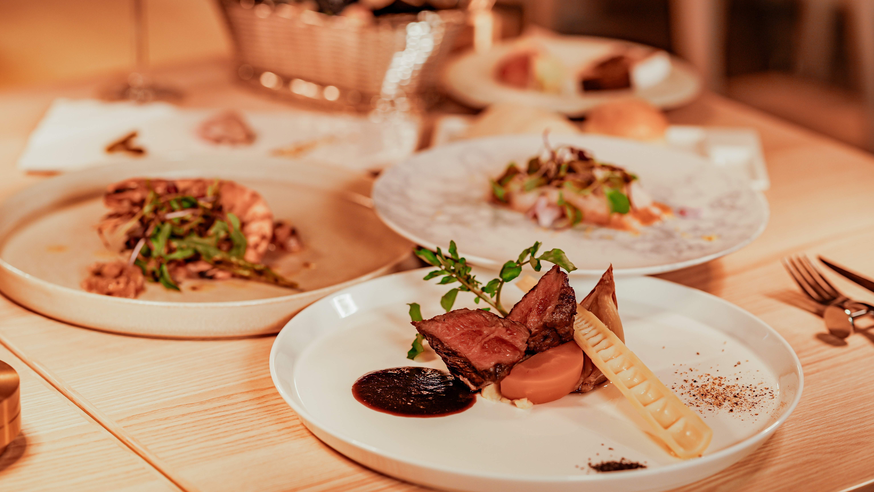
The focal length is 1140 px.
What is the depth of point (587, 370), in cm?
59.7
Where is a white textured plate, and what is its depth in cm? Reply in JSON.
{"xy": [502, 233], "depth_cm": 73.5}
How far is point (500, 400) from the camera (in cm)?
59.0
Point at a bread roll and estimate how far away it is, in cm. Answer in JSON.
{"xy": [519, 121], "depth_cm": 93.6}
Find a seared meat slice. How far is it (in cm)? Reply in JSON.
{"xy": [475, 344], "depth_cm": 58.6}
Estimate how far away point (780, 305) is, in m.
0.724
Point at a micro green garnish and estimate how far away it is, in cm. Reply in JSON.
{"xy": [473, 284], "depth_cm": 63.2}
